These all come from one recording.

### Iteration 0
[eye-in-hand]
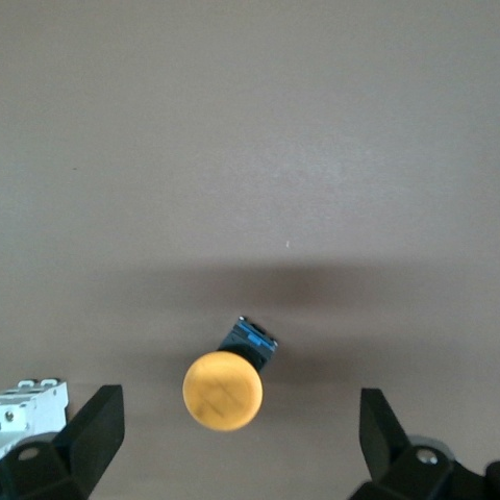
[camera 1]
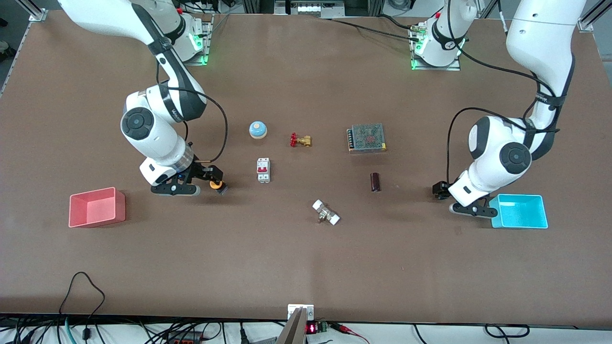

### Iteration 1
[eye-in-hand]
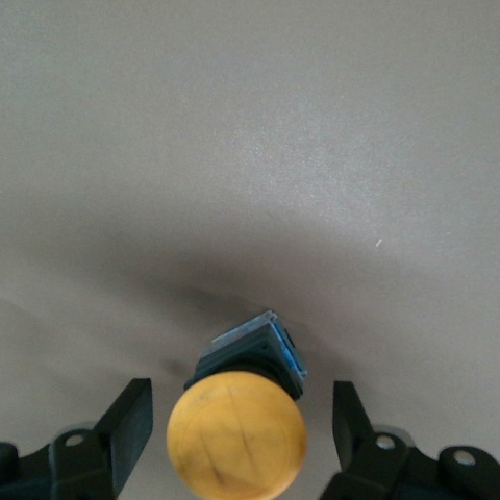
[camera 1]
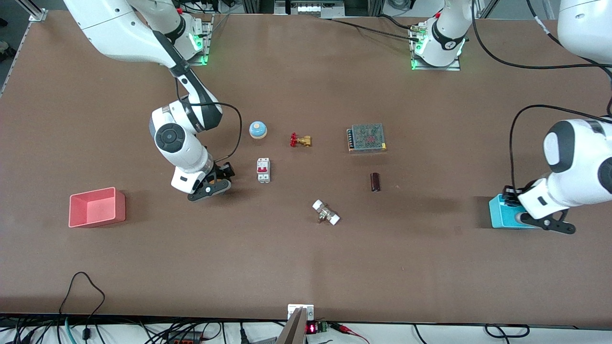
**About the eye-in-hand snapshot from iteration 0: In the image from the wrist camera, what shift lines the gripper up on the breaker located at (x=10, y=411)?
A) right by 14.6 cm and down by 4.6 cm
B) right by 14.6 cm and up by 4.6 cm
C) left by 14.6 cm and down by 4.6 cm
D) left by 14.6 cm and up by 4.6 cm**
C)

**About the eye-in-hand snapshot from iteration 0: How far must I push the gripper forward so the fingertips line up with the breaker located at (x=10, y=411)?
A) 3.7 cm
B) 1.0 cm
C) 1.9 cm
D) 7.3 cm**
D)

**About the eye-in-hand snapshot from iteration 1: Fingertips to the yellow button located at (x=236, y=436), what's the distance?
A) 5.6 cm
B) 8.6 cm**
A)

